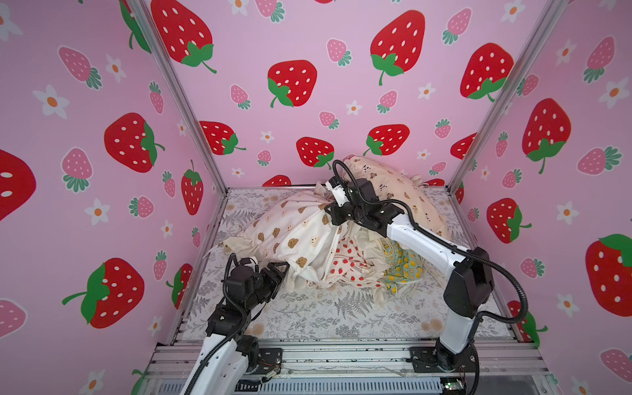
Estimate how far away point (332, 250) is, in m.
0.815
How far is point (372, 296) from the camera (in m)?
0.886
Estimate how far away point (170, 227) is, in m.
0.852
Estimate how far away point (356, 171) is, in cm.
105.3
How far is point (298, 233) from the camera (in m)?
0.813
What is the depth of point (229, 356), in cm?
53.3
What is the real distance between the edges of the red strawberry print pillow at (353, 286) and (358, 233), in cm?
19.7
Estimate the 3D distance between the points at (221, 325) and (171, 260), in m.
0.412
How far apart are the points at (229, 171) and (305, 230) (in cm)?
61.7
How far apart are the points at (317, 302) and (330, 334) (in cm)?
11.6
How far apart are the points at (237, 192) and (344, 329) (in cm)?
82.8
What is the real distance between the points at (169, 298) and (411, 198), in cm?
95.3
